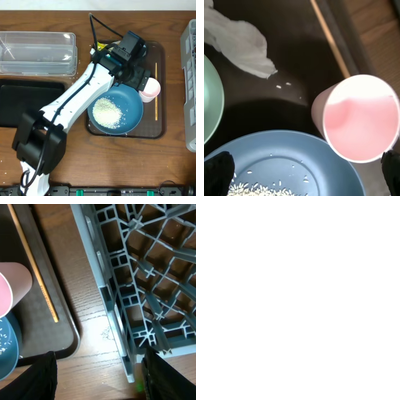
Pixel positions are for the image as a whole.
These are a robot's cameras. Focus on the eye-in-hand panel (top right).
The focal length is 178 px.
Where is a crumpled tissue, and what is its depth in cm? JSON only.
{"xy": [224, 32], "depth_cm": 19.7}
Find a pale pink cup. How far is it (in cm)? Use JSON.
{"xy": [362, 117], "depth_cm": 20.5}
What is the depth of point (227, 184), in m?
0.089
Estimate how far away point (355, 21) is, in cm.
24.4
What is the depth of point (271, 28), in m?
0.218
